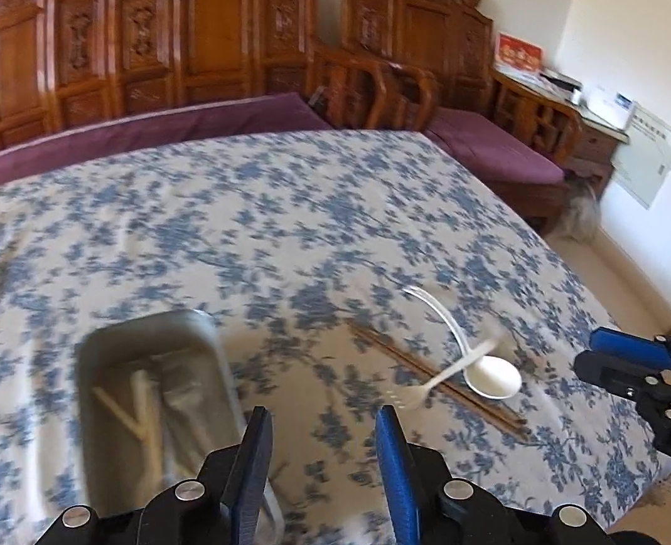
**Question:** Which one is more distant from the lens: the surface at (582,226) or the surface at (638,423)?
**Answer:** the surface at (582,226)

**Question:** From the viewpoint of this shot, is the surface at (451,269) under 70 centimeters away? (Y/N)
**Answer:** Y

**Question:** When you look at this picture and think about how far things are from the camera, which would you say is nearer, the surface at (251,441) or the surface at (193,303)?
**Answer:** the surface at (251,441)

**Question:** Which object lies further away from the lens, the surface at (441,424) or the surface at (237,195)?
**Answer:** the surface at (237,195)

